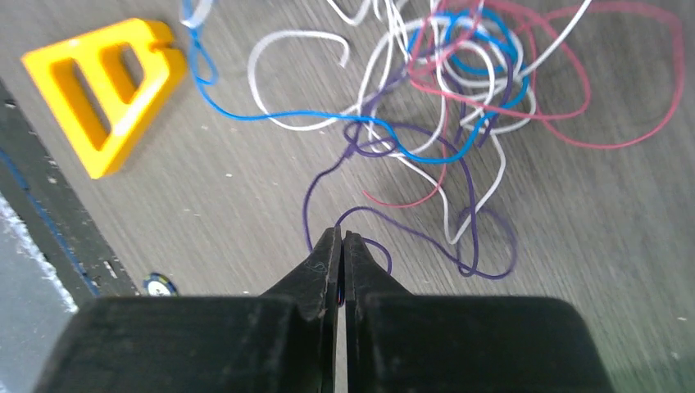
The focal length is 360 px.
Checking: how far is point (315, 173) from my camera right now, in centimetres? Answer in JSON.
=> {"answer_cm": 21.4}
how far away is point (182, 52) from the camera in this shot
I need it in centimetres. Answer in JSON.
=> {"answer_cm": 21.8}
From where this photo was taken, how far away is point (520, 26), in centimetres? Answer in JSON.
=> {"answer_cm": 15.0}
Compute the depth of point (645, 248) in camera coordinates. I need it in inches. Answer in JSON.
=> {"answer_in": 6.4}
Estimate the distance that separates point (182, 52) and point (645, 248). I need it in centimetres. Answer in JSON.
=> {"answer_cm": 27.2}
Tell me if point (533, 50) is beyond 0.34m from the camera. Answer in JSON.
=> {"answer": false}
